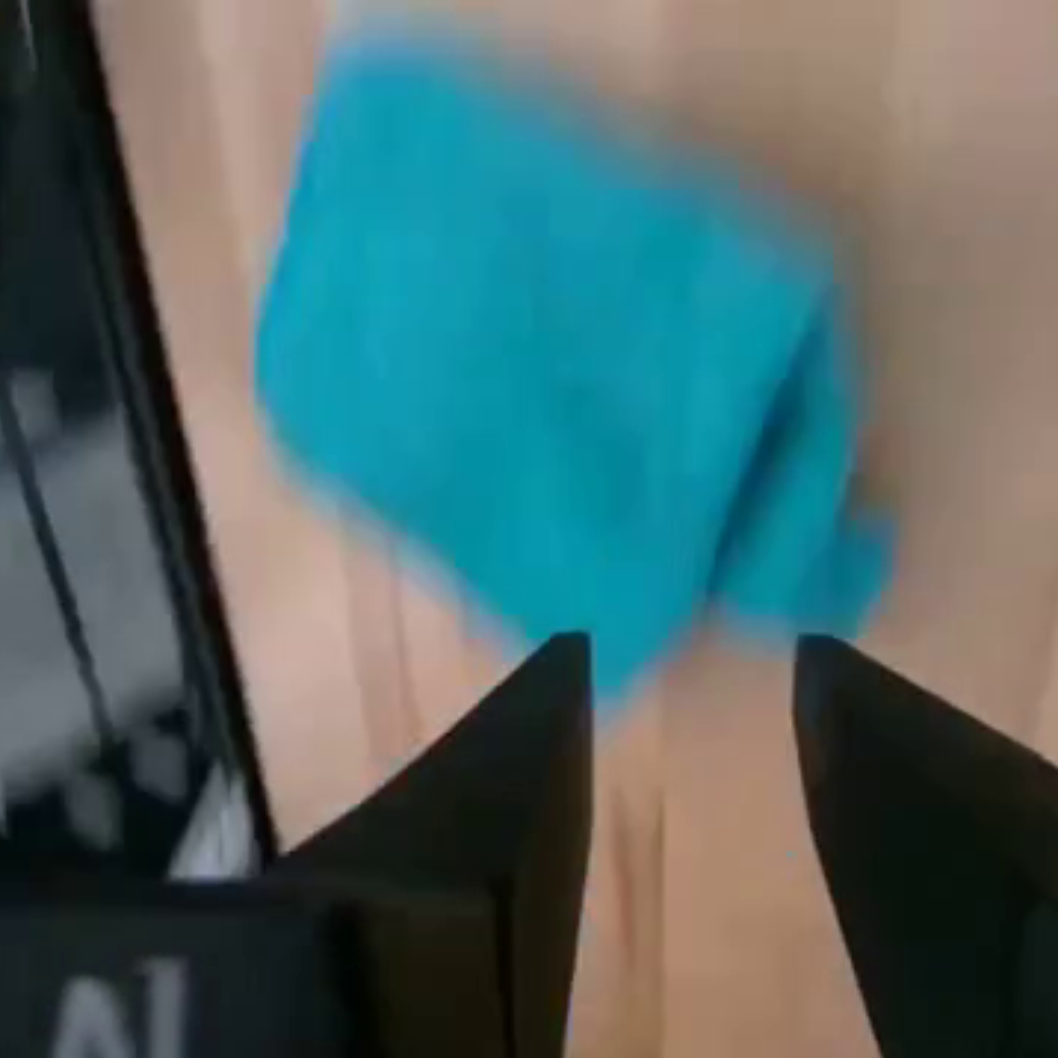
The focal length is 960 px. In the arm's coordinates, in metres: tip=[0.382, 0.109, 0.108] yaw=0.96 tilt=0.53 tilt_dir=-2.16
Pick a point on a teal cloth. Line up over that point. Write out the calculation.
Teal cloth: at (554, 350)
Spot straight below the gripper: (928, 456)
Error right in the image ≈ -0.071 m
Error up in the image ≈ 0.021 m
Image right, in the arm's axes = (cos(yaw), sin(yaw)) = (cos(0.96), sin(0.96)) = (0.574, 0.819)
Image up, in the arm's axes = (-sin(yaw), cos(yaw)) = (-0.819, 0.574)
Move = error right × image right + error up × image up = -0.071 × (0.574, 0.819) + 0.021 × (-0.819, 0.574) = (-0.058, -0.046) m
Goal = tip + move = (0.382, 0.109) + (-0.058, -0.046) = (0.324, 0.063) m
Distance to move = √((-0.058)² + (-0.046)²) = 0.074 m
Lined up to begin with (within 0.02 m)? 0.074 ≥ 0.02, so no
